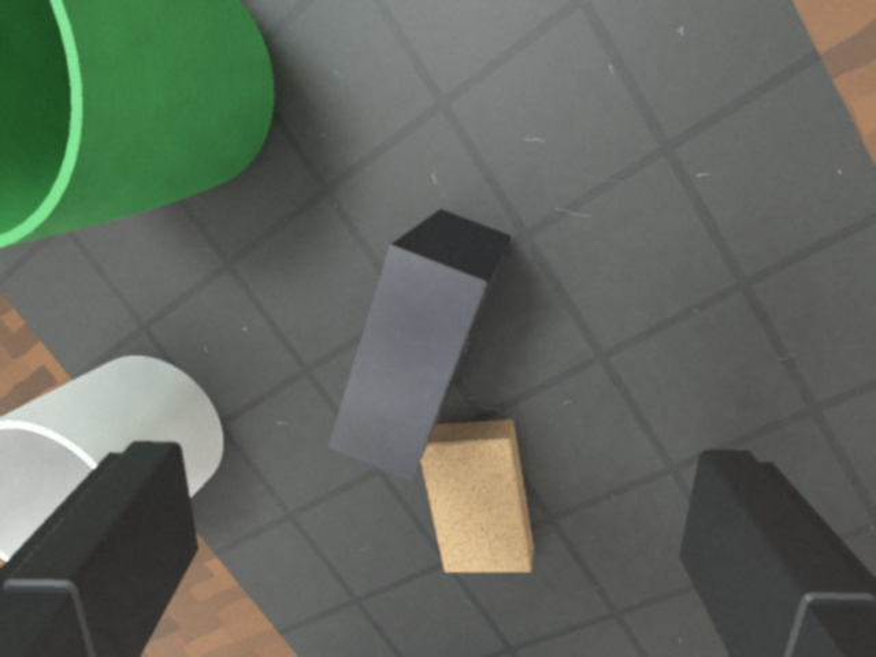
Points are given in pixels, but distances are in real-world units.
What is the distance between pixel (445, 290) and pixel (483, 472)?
90mm

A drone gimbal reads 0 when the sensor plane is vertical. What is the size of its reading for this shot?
67°

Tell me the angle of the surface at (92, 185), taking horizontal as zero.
90°

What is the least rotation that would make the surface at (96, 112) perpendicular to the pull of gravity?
90°

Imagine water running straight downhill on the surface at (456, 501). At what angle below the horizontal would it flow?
0°

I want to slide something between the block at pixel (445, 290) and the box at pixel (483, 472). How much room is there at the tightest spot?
13mm

